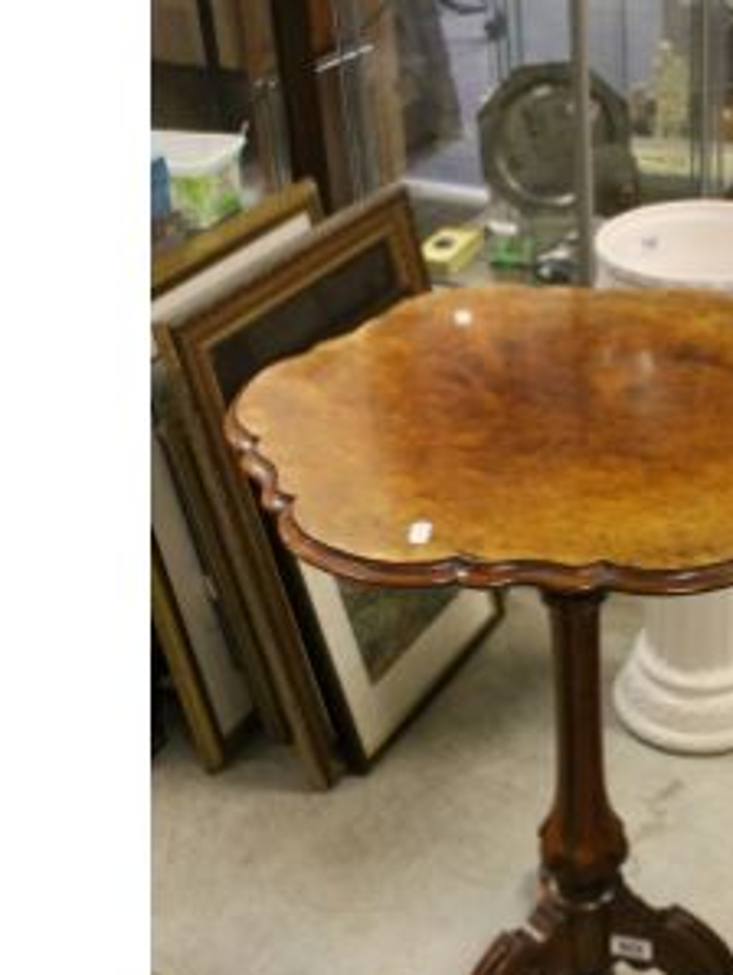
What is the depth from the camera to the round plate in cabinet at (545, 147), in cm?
262.1
